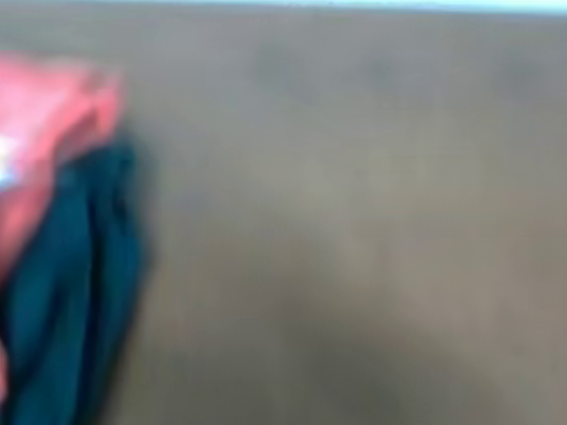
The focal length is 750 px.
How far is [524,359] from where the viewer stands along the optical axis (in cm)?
42.1

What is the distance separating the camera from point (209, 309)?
1.473ft

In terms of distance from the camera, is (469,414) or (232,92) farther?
(232,92)

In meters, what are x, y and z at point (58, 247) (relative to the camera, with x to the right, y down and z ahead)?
(-0.104, 0.016, 0.360)

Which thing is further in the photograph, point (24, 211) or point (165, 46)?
point (165, 46)

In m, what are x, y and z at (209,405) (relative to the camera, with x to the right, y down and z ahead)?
(-0.038, 0.103, 0.410)

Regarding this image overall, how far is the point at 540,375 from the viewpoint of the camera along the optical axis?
41.4cm

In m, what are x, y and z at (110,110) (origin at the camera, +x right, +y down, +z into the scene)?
(-0.091, -0.055, 0.407)

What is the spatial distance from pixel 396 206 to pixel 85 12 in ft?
1.087

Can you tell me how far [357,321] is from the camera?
1.448 ft

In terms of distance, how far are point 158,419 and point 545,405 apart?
0.209m

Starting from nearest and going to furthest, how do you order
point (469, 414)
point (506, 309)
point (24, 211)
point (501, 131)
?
point (24, 211)
point (469, 414)
point (506, 309)
point (501, 131)

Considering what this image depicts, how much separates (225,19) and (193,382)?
1.120 feet

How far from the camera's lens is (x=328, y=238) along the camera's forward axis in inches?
18.98

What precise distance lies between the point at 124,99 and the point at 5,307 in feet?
0.875

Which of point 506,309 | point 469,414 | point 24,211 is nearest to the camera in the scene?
point 24,211

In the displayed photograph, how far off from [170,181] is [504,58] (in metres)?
0.295

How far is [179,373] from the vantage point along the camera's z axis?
0.423 m

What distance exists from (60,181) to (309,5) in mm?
350

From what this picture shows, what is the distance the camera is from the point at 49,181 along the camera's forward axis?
37.2 cm

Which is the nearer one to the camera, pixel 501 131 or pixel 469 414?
pixel 469 414

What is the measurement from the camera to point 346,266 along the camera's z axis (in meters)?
0.468

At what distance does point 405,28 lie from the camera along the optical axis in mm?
629
